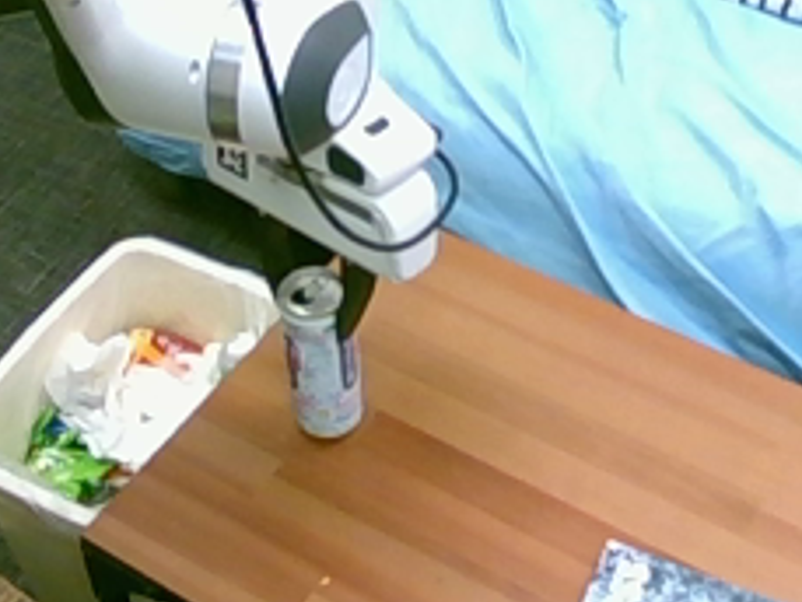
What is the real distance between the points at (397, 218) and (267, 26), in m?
0.18
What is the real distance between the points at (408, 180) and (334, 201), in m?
0.06
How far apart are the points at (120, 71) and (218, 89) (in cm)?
6.1
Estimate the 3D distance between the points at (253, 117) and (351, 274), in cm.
22.5
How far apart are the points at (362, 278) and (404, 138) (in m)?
0.12
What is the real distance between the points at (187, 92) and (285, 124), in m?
0.06
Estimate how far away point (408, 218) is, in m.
0.92
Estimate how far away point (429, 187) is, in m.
0.93
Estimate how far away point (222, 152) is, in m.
1.02
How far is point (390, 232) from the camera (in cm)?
92.2
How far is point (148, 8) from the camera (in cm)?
80.7
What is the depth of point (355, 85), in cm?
83.3
